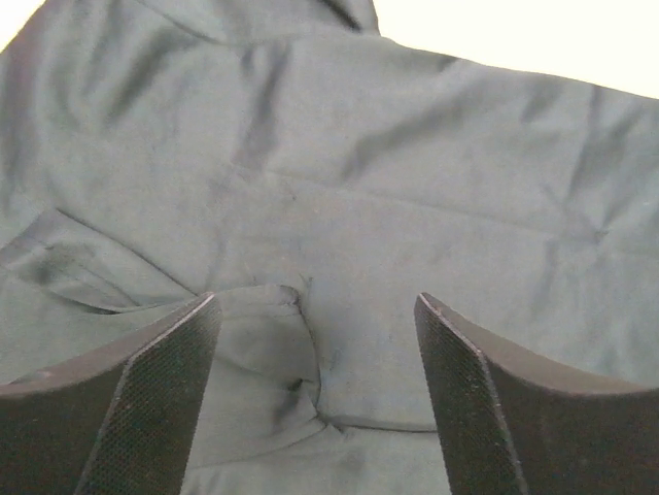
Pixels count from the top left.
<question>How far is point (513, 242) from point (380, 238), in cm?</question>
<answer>7.6 cm</answer>
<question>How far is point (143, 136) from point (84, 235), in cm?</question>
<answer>5.9 cm</answer>
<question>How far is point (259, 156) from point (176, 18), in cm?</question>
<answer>9.2 cm</answer>
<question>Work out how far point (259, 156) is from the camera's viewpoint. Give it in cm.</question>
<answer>21.6 cm</answer>
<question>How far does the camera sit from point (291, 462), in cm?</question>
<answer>19.6 cm</answer>
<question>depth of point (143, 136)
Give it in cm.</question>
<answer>21.0 cm</answer>
